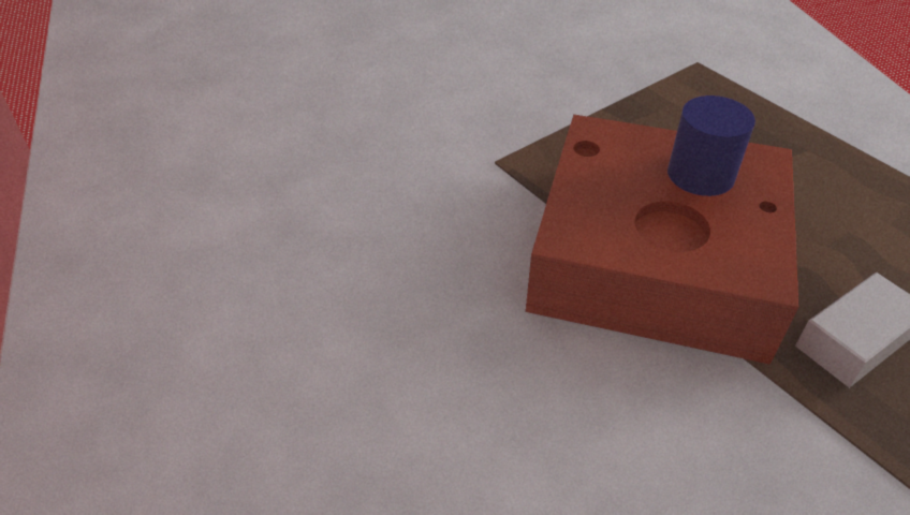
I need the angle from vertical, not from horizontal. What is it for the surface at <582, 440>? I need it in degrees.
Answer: roughly 90 degrees
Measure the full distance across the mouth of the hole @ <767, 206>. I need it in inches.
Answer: roughly 0.4 inches
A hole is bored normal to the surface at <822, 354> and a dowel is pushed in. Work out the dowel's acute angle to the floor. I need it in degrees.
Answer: roughly 0 degrees
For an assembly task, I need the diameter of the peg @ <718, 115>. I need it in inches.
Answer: roughly 1.6 inches
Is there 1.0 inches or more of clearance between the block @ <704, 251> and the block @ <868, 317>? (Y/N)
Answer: N
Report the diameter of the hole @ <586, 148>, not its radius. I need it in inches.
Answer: roughly 0.7 inches
